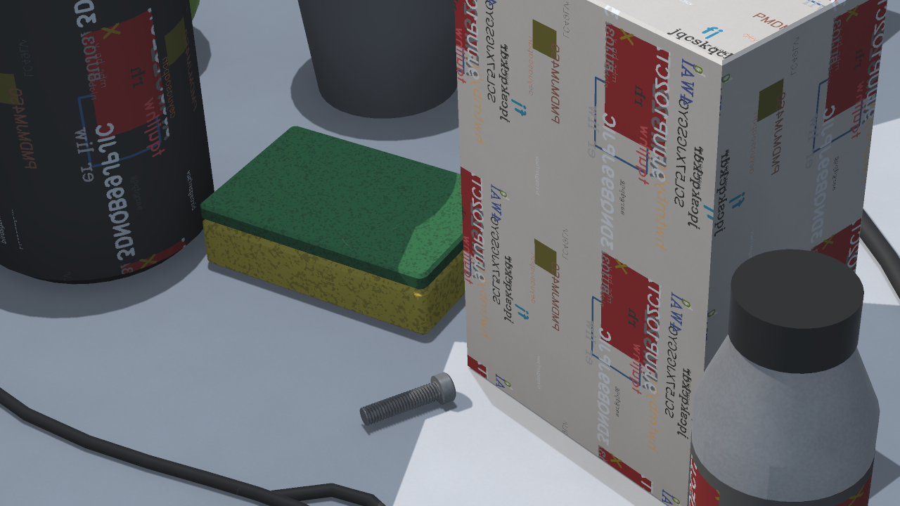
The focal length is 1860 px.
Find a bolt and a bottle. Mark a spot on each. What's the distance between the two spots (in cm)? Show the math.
Bolt: pixel (410, 399), depth ≈ 56.1 cm
Bottle: pixel (786, 391), depth ≈ 42.3 cm
Offset across the image ≈ 8.9 cm
Depth offset = 56.1 - 42.3 = 13.8 cm
Straight-line distance = √(offset across the image² + depth offset²) = √(8.9² + 13.8²) = 16.4 cm
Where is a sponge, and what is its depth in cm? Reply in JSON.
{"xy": [344, 228], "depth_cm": 60.3}
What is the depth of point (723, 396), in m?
0.433
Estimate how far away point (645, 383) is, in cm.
51.2
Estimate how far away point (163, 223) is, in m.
0.618
